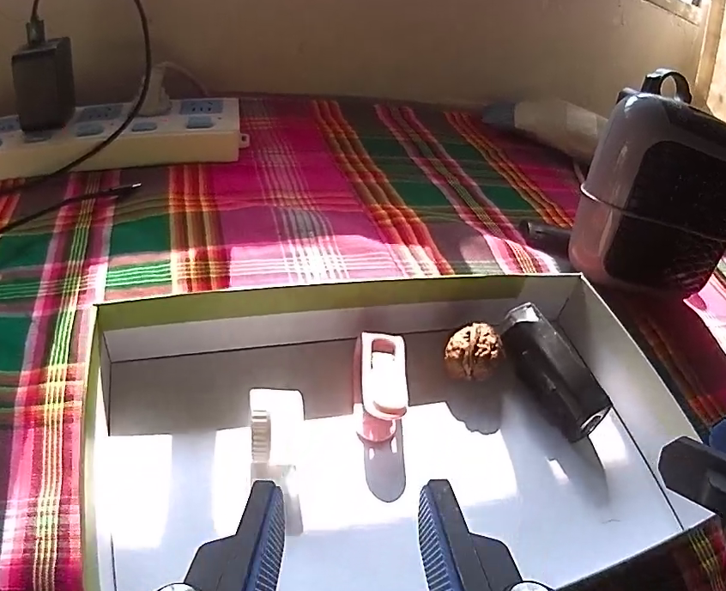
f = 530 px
How far is the small heater at pixel (664, 190) from where the picture was taken? Use inches. Return JSON.
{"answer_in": 10.8}
How far is pixel (392, 271) from where the picture was taken? Use inches. Return JSON.
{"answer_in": 11.9}
How far is the white clip at pixel (275, 430) from where the picture was taken? Use inches. Return JSON.
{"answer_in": 7.0}
How far is the walnut at pixel (473, 353) from where the picture was taken? Use inches. Return JSON.
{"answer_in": 9.0}
How far is the black cylinder at pixel (557, 383) from where the picture was taken? Use inches. Return JSON.
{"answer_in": 8.7}
How far is the shallow white box at pixel (531, 533) from where the picture was taken? Use inches. Return JSON.
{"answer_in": 7.3}
If you stretched a string from the black cylinder at pixel (557, 383) straight to the power strip at pixel (85, 143), how long would it be? Use inches. Return JSON.
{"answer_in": 13.3}
